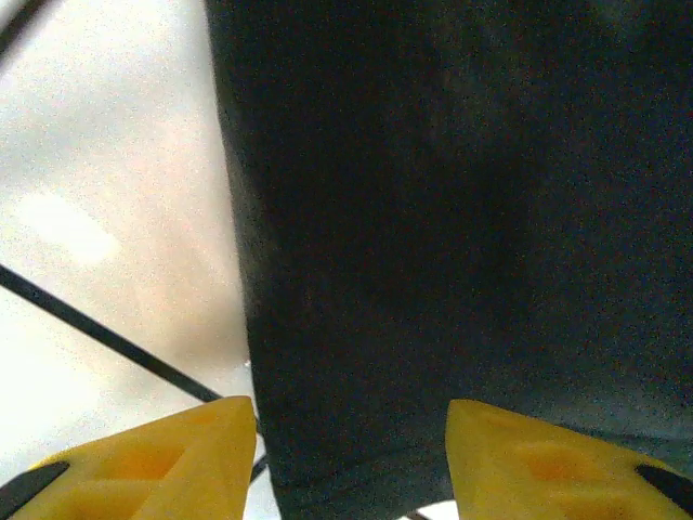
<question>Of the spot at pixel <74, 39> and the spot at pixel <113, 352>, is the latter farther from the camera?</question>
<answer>yes</answer>
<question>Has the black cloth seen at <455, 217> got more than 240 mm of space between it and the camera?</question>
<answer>no</answer>
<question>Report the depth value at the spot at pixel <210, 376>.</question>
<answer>106 mm</answer>
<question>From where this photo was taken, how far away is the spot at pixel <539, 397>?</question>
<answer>131 mm</answer>
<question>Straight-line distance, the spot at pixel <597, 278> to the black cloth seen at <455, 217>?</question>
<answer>51 mm</answer>
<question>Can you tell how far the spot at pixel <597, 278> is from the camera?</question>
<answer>122 mm</answer>
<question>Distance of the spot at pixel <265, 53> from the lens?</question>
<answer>83 mm</answer>
